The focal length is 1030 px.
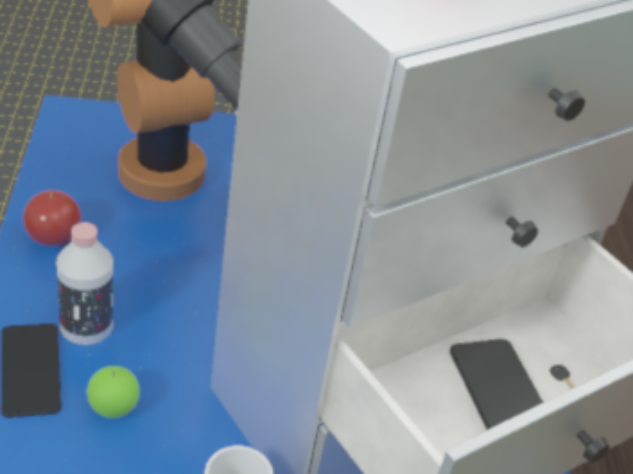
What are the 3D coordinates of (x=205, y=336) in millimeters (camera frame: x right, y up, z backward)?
(-146, -131, -1348)

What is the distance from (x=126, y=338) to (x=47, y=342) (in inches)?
3.94

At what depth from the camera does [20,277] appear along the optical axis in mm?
1384

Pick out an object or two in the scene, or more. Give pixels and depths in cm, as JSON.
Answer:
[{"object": "phone", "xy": [29, 370], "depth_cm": 125.5}, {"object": "bottle", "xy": [85, 288], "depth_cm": 124.5}]

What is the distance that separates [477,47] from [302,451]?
502 millimetres

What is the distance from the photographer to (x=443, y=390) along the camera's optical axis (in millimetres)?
1123

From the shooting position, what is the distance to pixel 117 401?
1.194 meters

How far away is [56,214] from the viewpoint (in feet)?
4.568

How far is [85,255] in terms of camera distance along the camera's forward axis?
4.043 feet

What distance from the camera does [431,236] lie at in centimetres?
94.9

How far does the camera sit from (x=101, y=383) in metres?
1.197

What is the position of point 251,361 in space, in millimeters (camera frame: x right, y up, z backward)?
(-73, -141, -1156)

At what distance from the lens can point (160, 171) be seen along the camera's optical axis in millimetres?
1537
